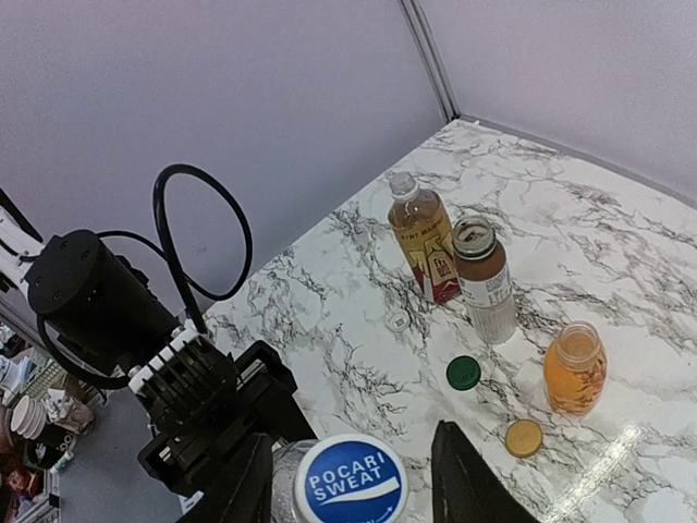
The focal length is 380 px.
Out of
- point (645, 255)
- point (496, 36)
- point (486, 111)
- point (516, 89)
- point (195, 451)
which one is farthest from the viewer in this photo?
point (486, 111)

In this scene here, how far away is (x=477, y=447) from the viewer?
13.41 inches

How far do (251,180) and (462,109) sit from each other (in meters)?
0.506

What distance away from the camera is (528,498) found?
0.279m

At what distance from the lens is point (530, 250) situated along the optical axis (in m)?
0.470

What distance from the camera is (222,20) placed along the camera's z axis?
1.743ft

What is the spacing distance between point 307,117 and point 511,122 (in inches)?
16.23

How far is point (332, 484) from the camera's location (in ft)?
0.261

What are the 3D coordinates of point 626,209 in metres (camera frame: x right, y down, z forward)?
(0.413, -0.070, 0.428)

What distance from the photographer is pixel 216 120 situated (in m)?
0.611

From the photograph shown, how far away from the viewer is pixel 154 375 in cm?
11.9

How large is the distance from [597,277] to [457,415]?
245mm

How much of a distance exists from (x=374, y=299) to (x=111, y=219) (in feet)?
1.579

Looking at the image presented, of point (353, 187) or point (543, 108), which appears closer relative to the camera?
point (543, 108)

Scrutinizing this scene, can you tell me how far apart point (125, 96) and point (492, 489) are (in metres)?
0.673

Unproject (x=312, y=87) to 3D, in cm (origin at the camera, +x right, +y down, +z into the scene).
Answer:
(-5.1, -32.5, 66.6)

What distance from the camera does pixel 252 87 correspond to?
2.016 ft

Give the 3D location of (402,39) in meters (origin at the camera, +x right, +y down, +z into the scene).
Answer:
(0.135, -0.466, 0.702)

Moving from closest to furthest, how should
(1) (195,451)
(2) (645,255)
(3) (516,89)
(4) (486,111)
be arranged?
(1) (195,451) → (2) (645,255) → (3) (516,89) → (4) (486,111)

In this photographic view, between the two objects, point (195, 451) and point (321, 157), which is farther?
point (321, 157)

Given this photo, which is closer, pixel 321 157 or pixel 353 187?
pixel 321 157

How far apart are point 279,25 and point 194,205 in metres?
0.366

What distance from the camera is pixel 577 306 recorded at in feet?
1.267
